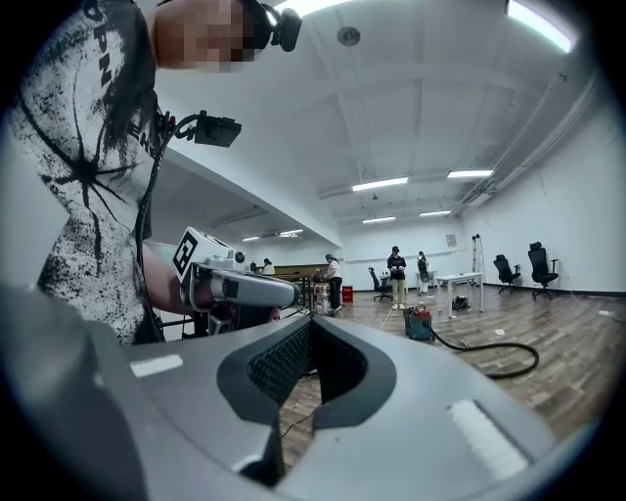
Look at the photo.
farther of the surface at (278,113) and the surface at (380,144) = The surface at (380,144).
farther of the surface at (372,275) and the surface at (388,120) = The surface at (372,275).
farther of the surface at (386,226) and the surface at (283,188) = The surface at (386,226).
range to the surface at (304,164) = 346 cm.
